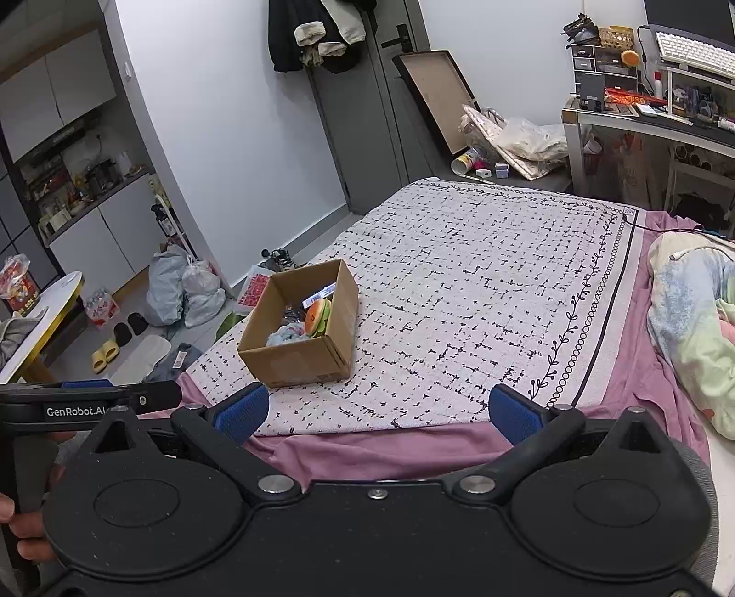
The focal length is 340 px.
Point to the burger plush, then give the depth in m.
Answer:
[318, 318], 0.478 m

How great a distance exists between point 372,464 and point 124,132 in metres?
2.967

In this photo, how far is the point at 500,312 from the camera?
49.7cm

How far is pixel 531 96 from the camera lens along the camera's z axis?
3.288 ft

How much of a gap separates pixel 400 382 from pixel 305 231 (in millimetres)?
1532

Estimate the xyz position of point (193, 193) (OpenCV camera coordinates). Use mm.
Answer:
(-813, -488, 1311)

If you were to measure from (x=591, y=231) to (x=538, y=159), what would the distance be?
1.410 feet

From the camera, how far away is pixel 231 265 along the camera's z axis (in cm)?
156.8

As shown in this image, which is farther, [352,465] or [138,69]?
[138,69]

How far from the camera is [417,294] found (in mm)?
603

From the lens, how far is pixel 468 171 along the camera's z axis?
107.9 cm

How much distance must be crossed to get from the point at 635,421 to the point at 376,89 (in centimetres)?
168.2

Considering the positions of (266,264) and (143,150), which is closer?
(266,264)

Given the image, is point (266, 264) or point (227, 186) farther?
point (266, 264)

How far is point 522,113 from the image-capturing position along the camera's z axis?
1.073 metres

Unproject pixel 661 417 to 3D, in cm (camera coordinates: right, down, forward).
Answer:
(31.3, 12.5, 26.5)

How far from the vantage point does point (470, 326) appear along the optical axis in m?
0.497

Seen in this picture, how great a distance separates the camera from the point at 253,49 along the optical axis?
48.79 inches
